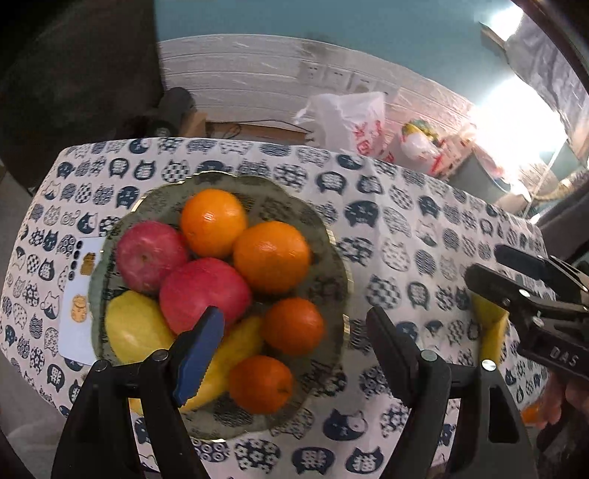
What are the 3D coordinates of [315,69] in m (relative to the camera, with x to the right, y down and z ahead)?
(0.068, -0.557, 0.594)

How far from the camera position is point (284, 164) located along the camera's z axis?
278 mm

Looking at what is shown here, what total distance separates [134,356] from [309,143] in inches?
29.61

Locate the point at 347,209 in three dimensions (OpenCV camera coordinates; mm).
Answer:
(62, -36, 262)

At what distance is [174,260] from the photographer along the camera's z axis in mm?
178

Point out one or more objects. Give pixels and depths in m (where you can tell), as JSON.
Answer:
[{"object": "greenish scalloped plate", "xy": [322, 229], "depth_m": 0.202}, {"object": "white card", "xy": [77, 306]}]

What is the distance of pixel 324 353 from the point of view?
0.161 m

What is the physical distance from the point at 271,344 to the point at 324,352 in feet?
0.137

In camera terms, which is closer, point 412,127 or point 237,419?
point 237,419

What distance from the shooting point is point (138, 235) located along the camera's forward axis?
0.167 meters

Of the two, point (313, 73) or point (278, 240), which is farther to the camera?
point (313, 73)

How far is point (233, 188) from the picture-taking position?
0.230m

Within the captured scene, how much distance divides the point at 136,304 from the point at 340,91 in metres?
0.812

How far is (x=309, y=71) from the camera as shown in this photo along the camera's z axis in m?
0.603

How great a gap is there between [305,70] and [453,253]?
690 millimetres

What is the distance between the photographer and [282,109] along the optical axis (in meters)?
0.747

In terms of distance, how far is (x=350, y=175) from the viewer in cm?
28.2
